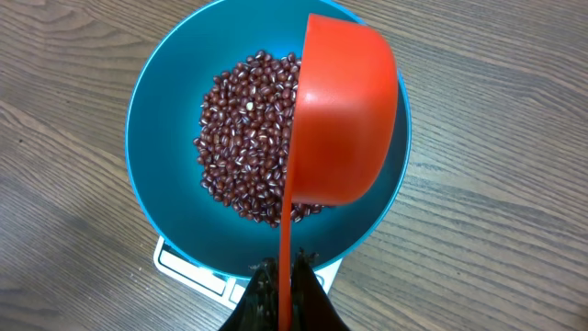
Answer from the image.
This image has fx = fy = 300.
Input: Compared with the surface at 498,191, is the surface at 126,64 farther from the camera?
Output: Yes
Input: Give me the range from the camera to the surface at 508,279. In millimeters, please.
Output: ~233 mm
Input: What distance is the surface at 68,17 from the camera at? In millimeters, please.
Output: ~319 mm
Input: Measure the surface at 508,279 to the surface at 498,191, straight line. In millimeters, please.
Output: ~69 mm
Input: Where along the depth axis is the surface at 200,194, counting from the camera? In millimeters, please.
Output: ~219 mm
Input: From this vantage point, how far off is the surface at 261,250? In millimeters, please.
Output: ~197 mm
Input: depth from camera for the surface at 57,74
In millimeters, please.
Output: ~316 mm
